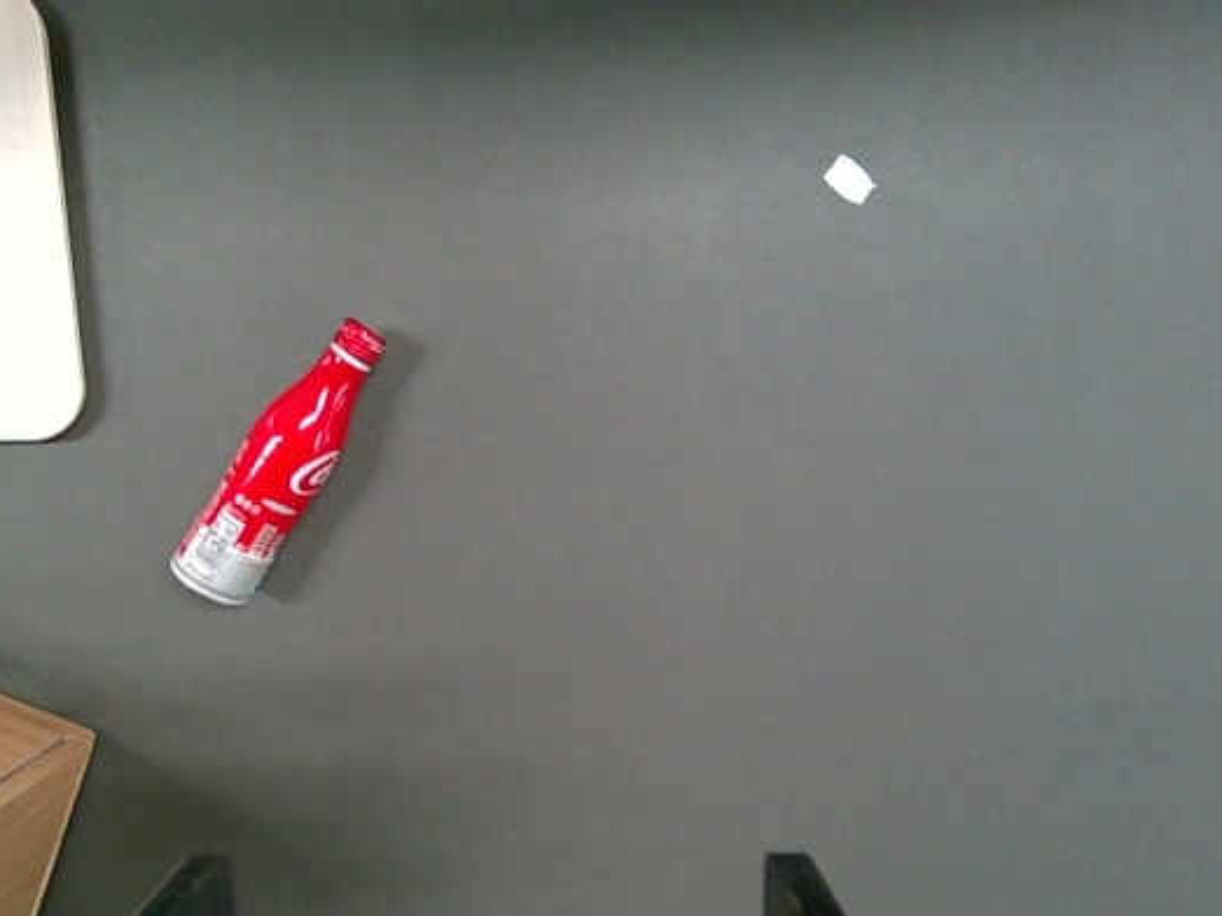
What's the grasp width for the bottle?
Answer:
Around 2.1 inches.
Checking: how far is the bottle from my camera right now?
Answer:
Around 20.7 inches.
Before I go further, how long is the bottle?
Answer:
Around 7.5 inches.
